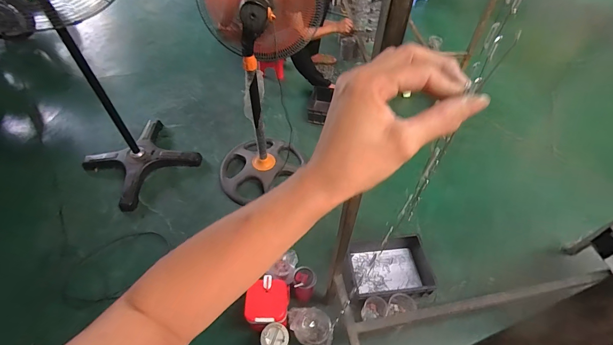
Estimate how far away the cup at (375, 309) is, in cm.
126.5
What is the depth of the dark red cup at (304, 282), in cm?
128.0
